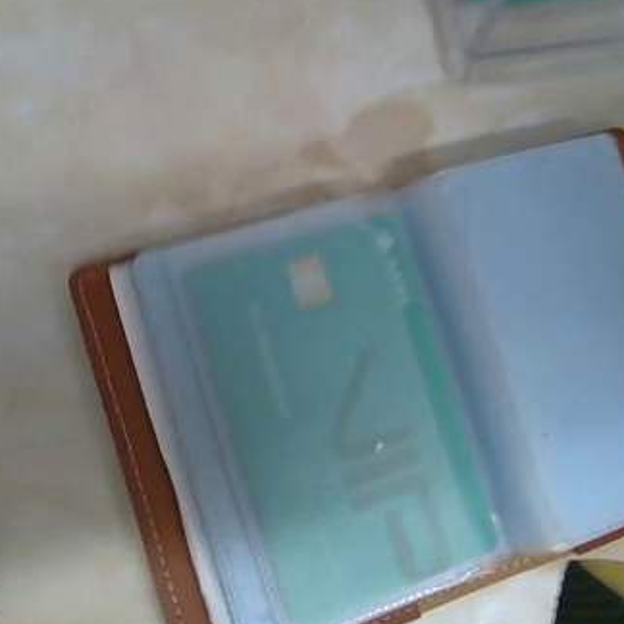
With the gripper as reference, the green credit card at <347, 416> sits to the right.
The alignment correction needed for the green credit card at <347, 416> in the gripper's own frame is 1 in right and 1 in down.
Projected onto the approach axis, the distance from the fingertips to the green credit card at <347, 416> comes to 3 in.
